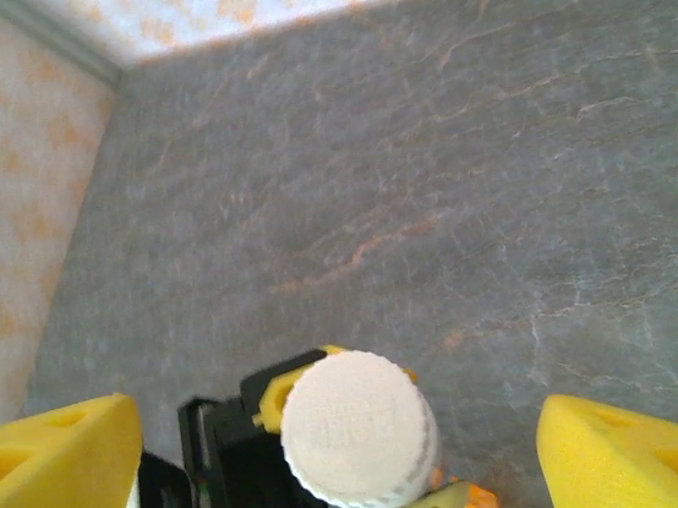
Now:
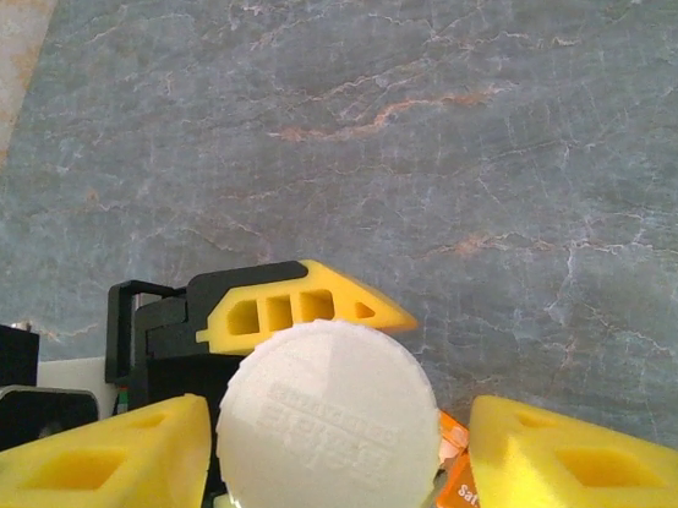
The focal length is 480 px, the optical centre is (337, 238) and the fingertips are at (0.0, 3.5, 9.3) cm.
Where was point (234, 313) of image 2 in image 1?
[278, 397]
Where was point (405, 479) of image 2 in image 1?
[409, 422]
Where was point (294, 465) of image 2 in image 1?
[337, 449]
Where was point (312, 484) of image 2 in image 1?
[351, 453]
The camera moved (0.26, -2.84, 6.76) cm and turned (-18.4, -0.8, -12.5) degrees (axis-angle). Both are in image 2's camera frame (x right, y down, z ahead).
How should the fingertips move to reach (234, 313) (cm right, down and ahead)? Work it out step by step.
In image 1: (278, 397)
Lens distortion: small
With the camera's turn undone = (278, 397) rotated by (18.4, 0.8, 12.5) degrees = (272, 224)
Disparity in y = 224 − 313 = -89 px
Pixels from centre = 224 − 238 = -14 px
Depth = (focal length × move down − pixels from centre × move ahead) ÷ disparity = (480 × (-2.84) − (-14) × 6.76) ÷ (-89) = (-1363.2 − (-94.64)) ÷ (-89) = -1268.56 ÷ (-89) = 14.3 cm
Right of the camera = (x − centre x) × depth ÷ focal length = (234 − 337) × 14.3 ÷ 480 = -3.1 cm
Down from the camera = (y − centre y) × depth ÷ focal length = (313 − 238) × 14.3 ÷ 480 = 2.2 cm
Offset = (right, down, depth) − fingertips = (-3.1, 2.2, 14.3) − (0.0, 3.5, 9.3) = (-3.1, -1.3, 5.0) cm
Between the fingers? no
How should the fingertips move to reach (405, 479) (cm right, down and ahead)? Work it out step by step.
In image 1: (409, 422)
Lens distortion: small
With the camera's turn undone = (409, 422) rotated by (18.4, 0.8, 12.5) degrees = (388, 272)
Disparity in y = 272 − 479 = -207 px
Pixels from centre = 272 − 238 = 34 px
Depth = (focal length × move down − pixels from centre × move ahead) ÷ disparity = (480 × (-2.84) − 34 × 6.76) ÷ (-207) = (-1363.2 − 229.84) ÷ (-207) = -1593.04 ÷ (-207) = 7.7 cm
Right of the camera = (x − centre x) × depth ÷ focal length = (405 − 337) × 7.7 ÷ 480 = 1.1 cm
Down from the camera = (y − centre y) × depth ÷ focal length = (479 − 238) × 7.7 ÷ 480 = 3.9 cm
Offset = (right, down, depth) − fingertips = (1.1, 3.9, 7.7) − (0.0, 3.5, 9.3) = (1.1, 0.4, -1.6) cm
Between the fingers? yes
